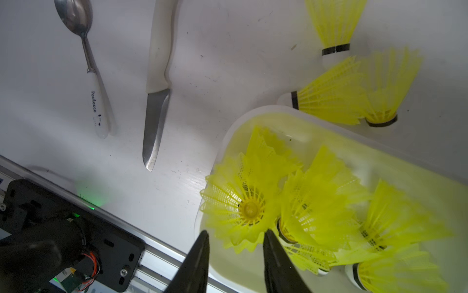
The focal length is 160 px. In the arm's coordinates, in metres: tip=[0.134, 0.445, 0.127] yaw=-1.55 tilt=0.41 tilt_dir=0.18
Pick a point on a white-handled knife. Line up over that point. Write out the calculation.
White-handled knife: pixel (157, 101)
Where the gripper would land: (239, 182)
Error right in the picture: about -0.105 m
Error up in the picture: about 0.094 m
Picture right, in the arm's axes = (cos(yaw), sin(yaw)) = (cos(-1.55), sin(-1.55)) = (0.021, -1.000)
Picture up, in the arm's axes = (-sin(yaw), cos(yaw)) = (1.000, 0.021)
Move = error right * picture right + error up * picture up = -0.105 * (0.021, -1.000) + 0.094 * (1.000, 0.021) = (0.092, 0.107) m
Goal = tip + move = (0.134, 0.445) + (0.092, 0.107) = (0.226, 0.552) m
Distance to move = sqrt(0.092^2 + 0.107^2) = 0.141 m
Lined up to begin with (within 0.02 m)? 0.141 >= 0.02, so no
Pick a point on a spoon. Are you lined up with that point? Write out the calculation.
Spoon: pixel (93, 83)
Where the gripper would land: (239, 182)
Error right in the picture: about -0.183 m
Error up in the picture: about 0.114 m
Picture right, in the arm's axes = (cos(yaw), sin(yaw)) = (cos(-1.55), sin(-1.55)) = (0.021, -1.000)
Picture up, in the arm's axes = (-sin(yaw), cos(yaw)) = (1.000, 0.021)
Move = error right * picture right + error up * picture up = -0.183 * (0.021, -1.000) + 0.114 * (1.000, 0.021) = (0.110, 0.185) m
Goal = tip + move = (0.134, 0.445) + (0.110, 0.185) = (0.244, 0.630) m
Distance to move = sqrt(0.110^2 + 0.185^2) = 0.215 m
Lined up (within 0.02 m)? 0.215 >= 0.02, so no
